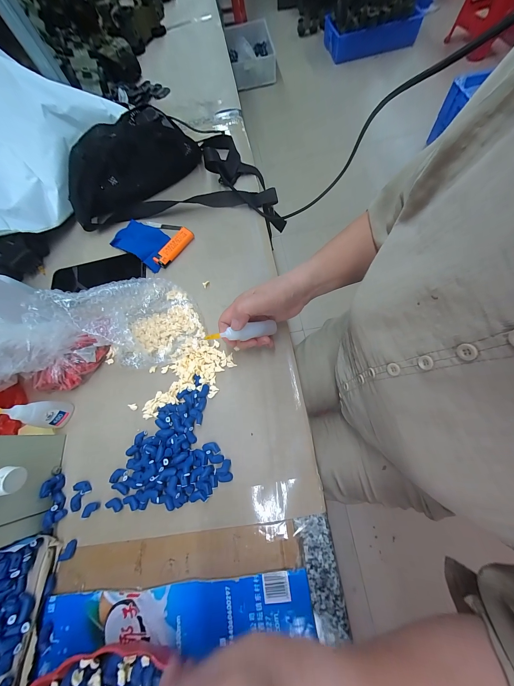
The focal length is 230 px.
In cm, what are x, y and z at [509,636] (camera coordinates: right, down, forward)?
(19.4, 22.6, 17.6)

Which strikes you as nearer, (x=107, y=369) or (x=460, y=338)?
(x=460, y=338)

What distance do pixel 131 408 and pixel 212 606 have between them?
0.233 m

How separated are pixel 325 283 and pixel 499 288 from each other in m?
0.183

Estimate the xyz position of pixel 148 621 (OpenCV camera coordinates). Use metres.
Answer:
(-0.110, 0.281, 0.231)

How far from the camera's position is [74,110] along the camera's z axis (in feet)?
1.428

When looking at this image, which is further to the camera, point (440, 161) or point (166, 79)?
point (166, 79)

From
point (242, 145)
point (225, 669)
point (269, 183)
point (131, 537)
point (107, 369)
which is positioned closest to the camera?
point (225, 669)

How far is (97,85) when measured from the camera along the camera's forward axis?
62.0 centimetres

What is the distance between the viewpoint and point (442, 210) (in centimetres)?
18.7

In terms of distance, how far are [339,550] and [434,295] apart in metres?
1.074

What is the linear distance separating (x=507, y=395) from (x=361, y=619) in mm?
988

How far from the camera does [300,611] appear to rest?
0.222 meters

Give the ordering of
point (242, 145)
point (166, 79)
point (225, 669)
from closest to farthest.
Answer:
point (225, 669) < point (242, 145) < point (166, 79)

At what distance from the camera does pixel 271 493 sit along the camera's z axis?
26.3cm

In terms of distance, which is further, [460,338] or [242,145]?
[242,145]

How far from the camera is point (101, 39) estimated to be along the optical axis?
2.103 ft

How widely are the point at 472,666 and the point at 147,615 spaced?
0.278 metres

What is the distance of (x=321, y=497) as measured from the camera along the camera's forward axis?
0.261 m

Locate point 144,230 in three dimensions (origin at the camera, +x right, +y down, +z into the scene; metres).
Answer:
(-0.205, -0.203, 0.423)

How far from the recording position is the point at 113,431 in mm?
312

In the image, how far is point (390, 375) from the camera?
0.223 meters

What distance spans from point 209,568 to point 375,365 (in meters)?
0.278
